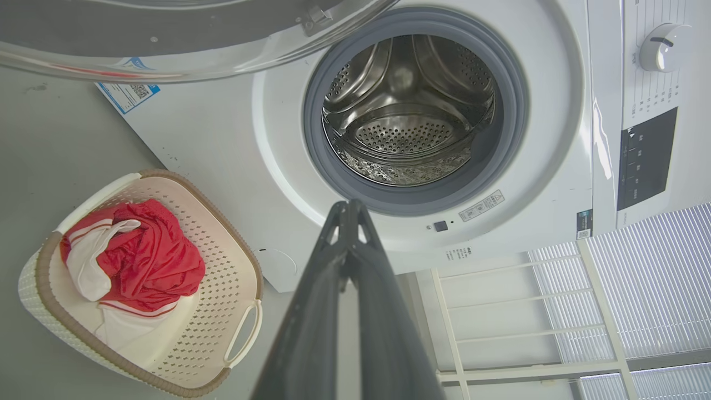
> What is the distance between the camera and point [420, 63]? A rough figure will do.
71cm
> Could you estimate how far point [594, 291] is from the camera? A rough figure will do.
149cm
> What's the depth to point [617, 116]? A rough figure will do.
36cm
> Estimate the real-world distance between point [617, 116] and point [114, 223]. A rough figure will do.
73cm
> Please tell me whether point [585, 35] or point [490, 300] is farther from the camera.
point [490, 300]
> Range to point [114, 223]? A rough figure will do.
38cm
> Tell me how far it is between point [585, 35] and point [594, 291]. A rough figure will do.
177cm
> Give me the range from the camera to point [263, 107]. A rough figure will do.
45cm
